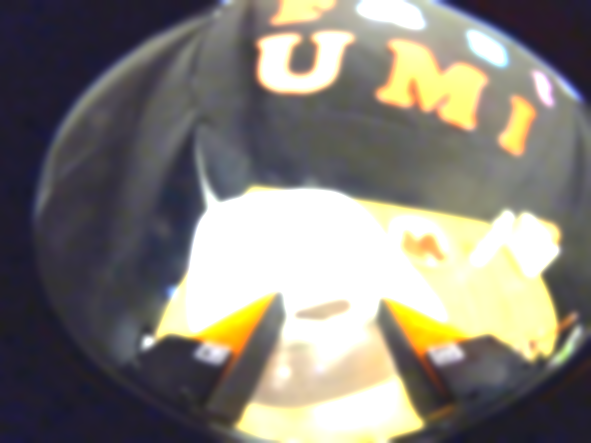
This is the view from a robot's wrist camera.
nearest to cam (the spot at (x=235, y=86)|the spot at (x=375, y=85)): spot at (x=375, y=85)
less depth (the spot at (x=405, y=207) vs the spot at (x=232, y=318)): spot at (x=232, y=318)
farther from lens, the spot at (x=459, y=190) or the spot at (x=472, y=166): spot at (x=459, y=190)
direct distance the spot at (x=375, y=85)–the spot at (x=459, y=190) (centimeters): 49.7
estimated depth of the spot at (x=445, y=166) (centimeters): 47.6
